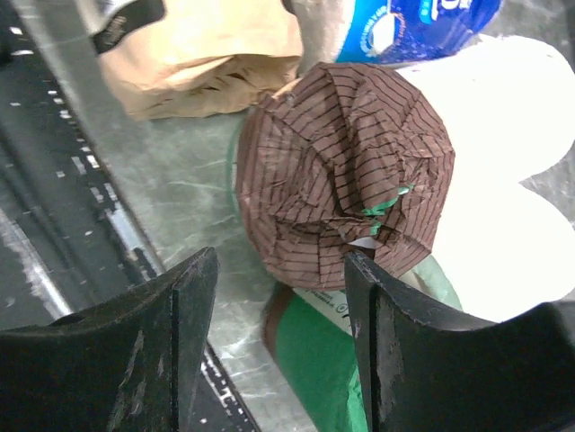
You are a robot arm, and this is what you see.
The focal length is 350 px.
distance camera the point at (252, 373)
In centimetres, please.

29.0 centimetres

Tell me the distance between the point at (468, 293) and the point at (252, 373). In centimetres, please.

17.9 centimetres

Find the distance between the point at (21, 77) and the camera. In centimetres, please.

20.8 centimetres

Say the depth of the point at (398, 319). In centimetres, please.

8.0 centimetres

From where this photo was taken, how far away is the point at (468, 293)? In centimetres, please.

22.5 centimetres

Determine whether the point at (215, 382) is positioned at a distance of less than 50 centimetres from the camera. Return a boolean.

true

